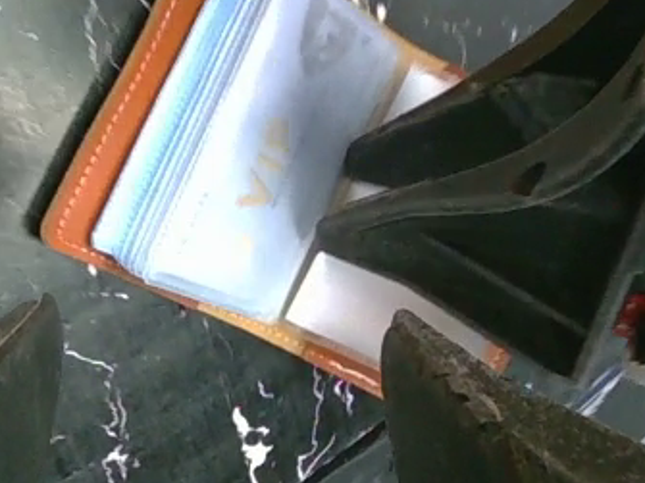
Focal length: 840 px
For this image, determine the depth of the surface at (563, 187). About 0.172 metres.
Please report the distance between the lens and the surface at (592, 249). About 0.195 metres.
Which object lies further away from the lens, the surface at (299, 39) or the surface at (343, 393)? The surface at (343, 393).
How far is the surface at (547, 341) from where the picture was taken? About 0.222 metres.
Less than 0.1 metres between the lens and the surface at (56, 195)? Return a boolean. False
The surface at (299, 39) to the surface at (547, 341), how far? About 0.103 metres.
